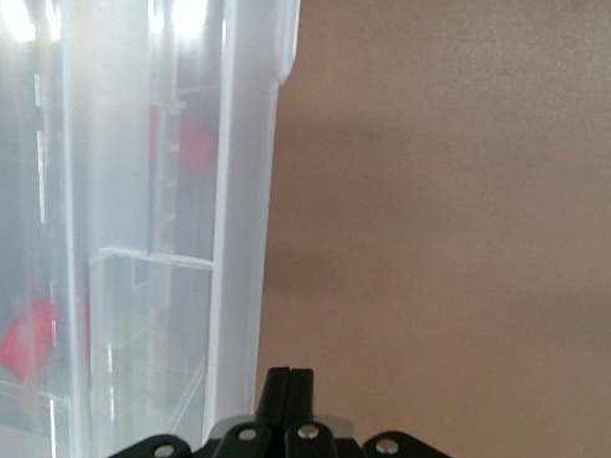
Which one is more distant from the lens: the spot at pixel (498, 189) or the spot at pixel (84, 63)?
a: the spot at pixel (498, 189) b: the spot at pixel (84, 63)
a
Judge whether the spot at pixel (77, 363) lies more than 100 mm away from the camera.
a: Yes b: No
a
What is the depth value of the spot at pixel (517, 375)?
a: 1366 mm b: 308 mm c: 649 mm
b
